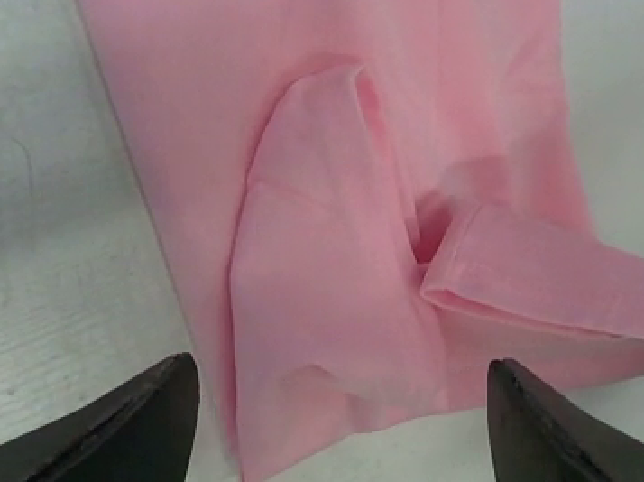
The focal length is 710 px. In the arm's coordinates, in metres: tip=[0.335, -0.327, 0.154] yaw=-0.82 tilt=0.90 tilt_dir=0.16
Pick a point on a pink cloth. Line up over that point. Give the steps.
Pink cloth: pixel (325, 22)
Spot straight below the gripper: (147, 279)
Offset right in the image ≈ 0.070 m
Offset up in the image ≈ 0.096 m
Image right, in the arm's axes = (cos(yaw), sin(yaw)) = (cos(-0.82), sin(-0.82)) = (0.682, -0.731)
Image up, in the arm's axes = (-sin(yaw), cos(yaw)) = (0.731, 0.682)
Move = offset right × image right + offset up × image up = 0.070 × (0.682, -0.731) + 0.096 × (0.731, 0.682) = (0.118, 0.014) m
Goal = tip + move = (0.335, -0.327) + (0.118, 0.014) = (0.453, -0.313) m
Distance to move = √(0.118² + 0.014²) = 0.119 m
Lined up to begin with (within 0.02 m)? 0.119 ≥ 0.02, so no
